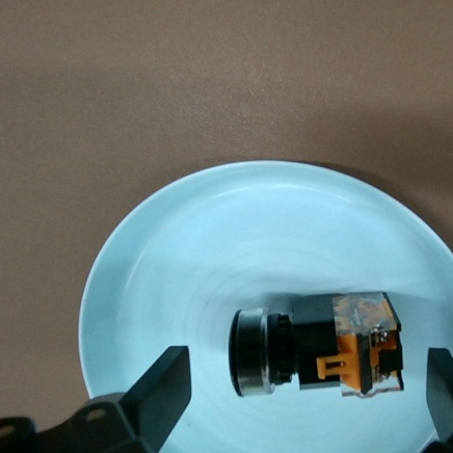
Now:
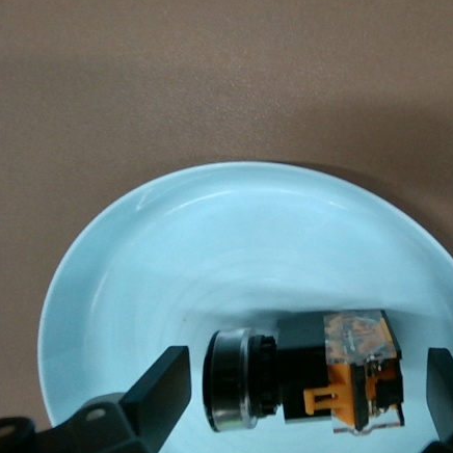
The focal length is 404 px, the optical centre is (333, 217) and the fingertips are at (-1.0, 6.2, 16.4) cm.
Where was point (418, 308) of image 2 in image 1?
[416, 290]
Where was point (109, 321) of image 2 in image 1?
[139, 305]
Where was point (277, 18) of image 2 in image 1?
[292, 35]
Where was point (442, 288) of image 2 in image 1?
[437, 273]
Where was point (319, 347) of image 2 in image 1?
[329, 322]
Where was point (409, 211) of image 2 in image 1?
[408, 204]
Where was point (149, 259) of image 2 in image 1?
[176, 249]
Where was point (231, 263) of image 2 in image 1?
[249, 251]
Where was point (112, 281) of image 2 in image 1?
[143, 269]
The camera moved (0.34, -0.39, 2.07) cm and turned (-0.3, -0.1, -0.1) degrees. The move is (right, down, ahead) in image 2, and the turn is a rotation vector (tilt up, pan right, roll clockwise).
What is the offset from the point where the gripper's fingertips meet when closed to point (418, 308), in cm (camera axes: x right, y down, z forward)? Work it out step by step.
Match in image 1: (416, 290)
Lens distortion: small
Corrected for the turn = (416, 290) rotated by (0.3, 0.1, 0.1) degrees = (417, 288)
Shift in y = 288 − 308 = -20 px
Pixels from centre = 288 − 217 = 71 px
Depth = (focal length × move down − pixels from centre × move ahead) / shift = (404 × (-0.39) − 71 × 2.07) / (-20) = (-157.56 − 146.97) / (-20) = -304.53 / (-20) = 15.2 cm
Right of the camera = (x − centre x) × depth / focal length = (418 − 333) × 15.2 / 404 = 3.2 cm
Down from the camera = (y − centre y) × depth / focal length = (308 − 217) × 15.2 / 404 = 3.4 cm
From the fingertips = (right, down, depth) − fingertips = (3.2, 3.4, 15.2) − (-1.0, 6.2, 16.4) = (4.2, -2.8, -1.2) cm
Would closing now pinch that exact spot? no
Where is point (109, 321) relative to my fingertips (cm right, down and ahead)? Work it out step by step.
Match in image 1: (139, 305)
Lens distortion: small
Corrected for the turn = (139, 305) rotated by (0.3, 0.1, 0.1) degrees = (140, 302)
Shift in x = 140 − 109 = 31 px
Pixels from centre = 140 − 333 = -193 px
Depth = (focal length × move right − pixels from centre × move ahead) / shift = (404 × 0.34 − (-193) × 2.07) / 31 = (137.36 − (-399.51)) / 31 = 536.87 / 31 = 17.3 cm
Right of the camera = (x − centre x) × depth / focal length = (109 − 333) × 17.3 / 404 = -9.6 cm
Down from the camera = (y − centre y) × depth / focal length = (321 − 217) × 17.3 / 404 = 4.5 cm
From the fingertips = (right, down, depth) − fingertips = (-9.6, 4.5, 17.3) − (-1.0, 6.2, 16.4) = (-8.6, -1.7, 0.9) cm
Would closing now pinch that exact spot? no
